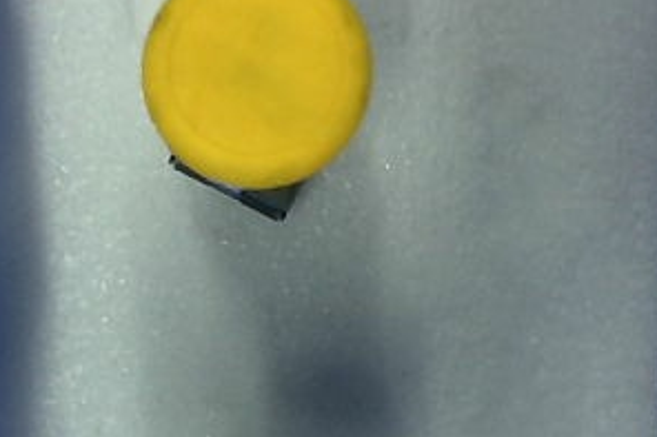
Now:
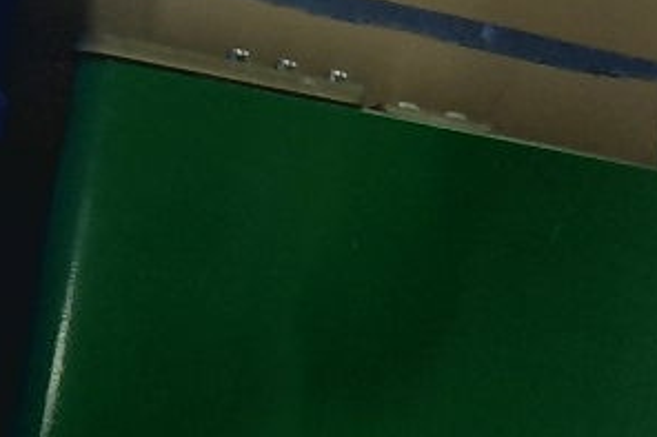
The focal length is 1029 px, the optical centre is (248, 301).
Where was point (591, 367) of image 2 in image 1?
out of view
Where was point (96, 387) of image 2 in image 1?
out of view
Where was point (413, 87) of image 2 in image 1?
out of view
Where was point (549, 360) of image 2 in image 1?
out of view
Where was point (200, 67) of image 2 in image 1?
out of view
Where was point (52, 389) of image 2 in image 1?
out of view
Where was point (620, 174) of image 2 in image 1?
out of view
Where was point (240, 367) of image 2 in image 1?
out of view
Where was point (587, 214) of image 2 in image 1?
out of view
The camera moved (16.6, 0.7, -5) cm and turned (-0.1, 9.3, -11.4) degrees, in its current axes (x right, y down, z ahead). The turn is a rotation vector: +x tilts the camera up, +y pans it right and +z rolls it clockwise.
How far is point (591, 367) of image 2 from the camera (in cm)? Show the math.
Same point in image 1: out of view, so can't triangulate
Depth ≈ 29.9 cm
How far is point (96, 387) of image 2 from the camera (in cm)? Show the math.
Same point in image 1: out of view, so can't triangulate
Depth ≈ 27.8 cm
